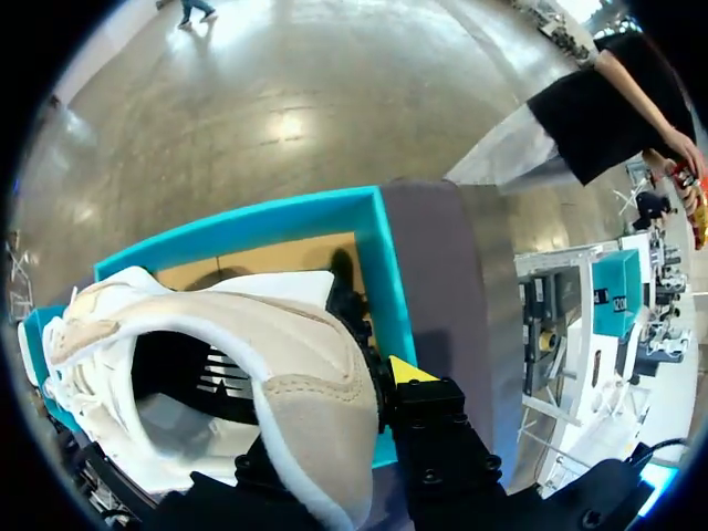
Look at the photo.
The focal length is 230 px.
At what distance from the camera does pixel (519,222) appear? Answer: 1424 mm
What distance separates pixel (518,346) from the camera? Answer: 410 mm
Tell me how far into the scene pixel (521,284) sits, measured from the camera. Answer: 965 mm
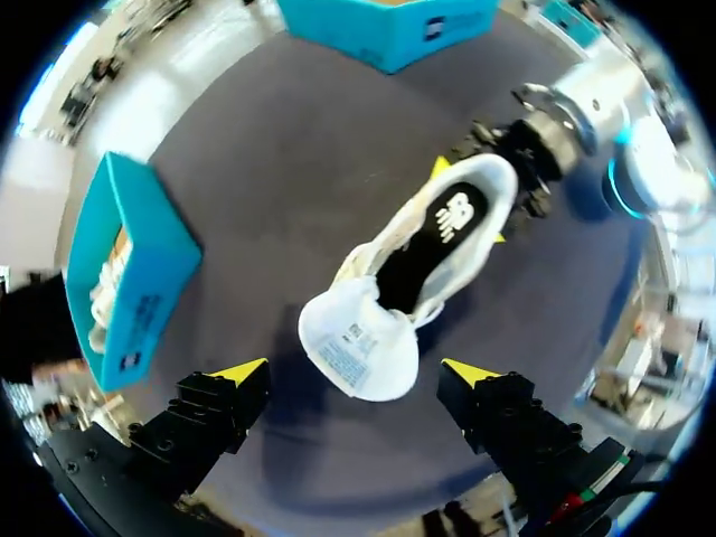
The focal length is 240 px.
At what distance from the camera does pixel (422,354) appear? Answer: 286 mm
What distance separates pixel (307,269) from the camera? Answer: 299 mm
Tell me how far into the scene pixel (430,111) sits, measured from the camera. Answer: 280 mm
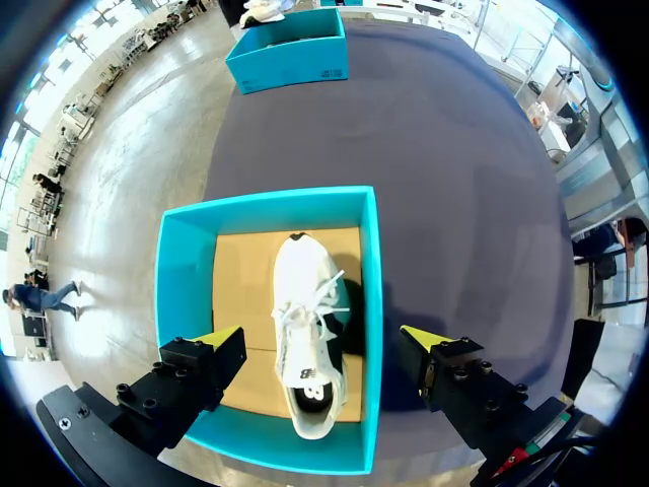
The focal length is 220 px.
At what distance from the camera does pixel (375,429) appear? Answer: 172 mm
What distance separates pixel (439,103) from the camera? Answer: 398 mm
Tell me how far into the scene pixel (337,194) sits, measured from the camera. Answer: 235 mm
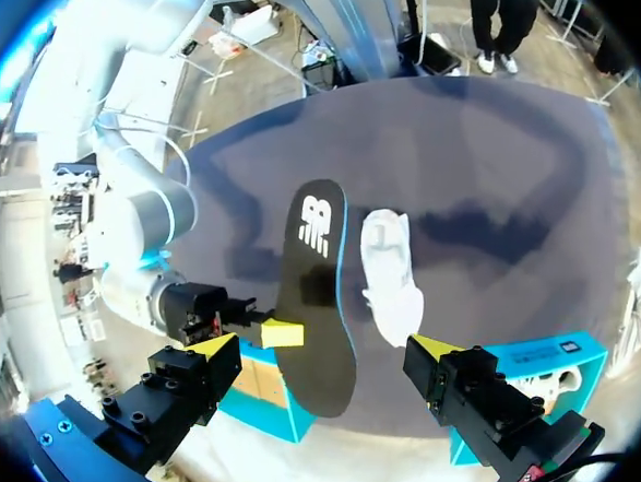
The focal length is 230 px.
At what distance from the camera does pixel (329,103) appear? Answer: 515 mm
What distance separates pixel (408,266) from the camera? Answer: 372 mm
Tell me how far into the scene pixel (167,248) sits, measured from the camera. Answer: 823 mm
